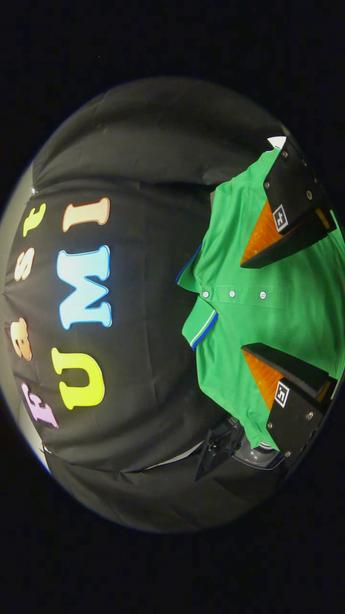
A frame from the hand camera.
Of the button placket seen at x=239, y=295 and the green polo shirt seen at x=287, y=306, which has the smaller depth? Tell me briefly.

Looks like the green polo shirt.

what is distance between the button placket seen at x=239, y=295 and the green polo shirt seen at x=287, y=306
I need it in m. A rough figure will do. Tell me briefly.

It's about 0.08 m.

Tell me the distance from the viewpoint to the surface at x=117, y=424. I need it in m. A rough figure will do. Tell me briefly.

0.57 m from the camera.

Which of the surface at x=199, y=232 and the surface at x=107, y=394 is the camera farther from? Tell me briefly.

The surface at x=199, y=232 is the more distant one.

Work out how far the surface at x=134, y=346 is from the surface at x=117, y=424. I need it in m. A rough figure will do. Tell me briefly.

Estimated: 0.46 m.

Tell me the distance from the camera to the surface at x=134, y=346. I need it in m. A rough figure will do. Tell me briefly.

Maybe 0.69 m.

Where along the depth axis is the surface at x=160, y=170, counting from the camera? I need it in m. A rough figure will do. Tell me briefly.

I'd estimate 0.55 m.

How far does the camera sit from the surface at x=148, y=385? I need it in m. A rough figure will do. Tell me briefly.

Somewhere near 0.69 m.

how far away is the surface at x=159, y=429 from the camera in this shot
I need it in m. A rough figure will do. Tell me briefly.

Approximately 0.65 m.

